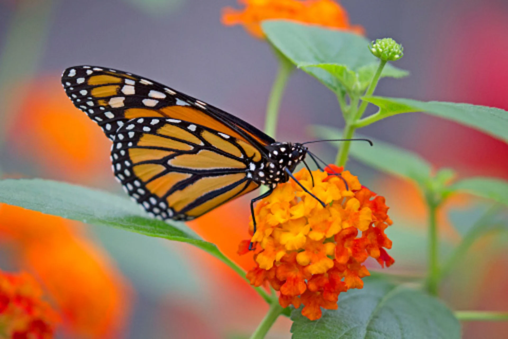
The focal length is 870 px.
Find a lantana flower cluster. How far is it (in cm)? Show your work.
Location: (318, 238)
Edges: (255, 285), (368, 189)
Apparent size = sqrt((368 - 255)**2 + (285 - 189)**2) = 148 px
True size ~ 2.9 cm
Depth = focal length * true size / apparent size = 870 * 2.9 / 148 = 17.0 cm
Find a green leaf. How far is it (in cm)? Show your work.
Location: (327, 53)
Edges: (263, 29), (406, 75)
Apparent size = sqrt((406 - 263)**2 + (75 - 29)**2) = 150 px
True size ~ 3.6 cm
Depth = focal length * true size / apparent size = 870 * 3.6 / 150 = 20.9 cm
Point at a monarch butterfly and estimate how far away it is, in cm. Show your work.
Location: (179, 145)
Edges: (65, 92), (323, 204)
Apparent size = sqrt((323 - 65)**2 + (204 - 92)**2) = 281 px
True size ~ 7.0 cm
Depth = focal length * true size / apparent size = 870 * 7.0 / 281 = 21.7 cm
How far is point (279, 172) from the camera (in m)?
0.198
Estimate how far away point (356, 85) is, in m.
0.192
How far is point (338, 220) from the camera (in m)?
0.172
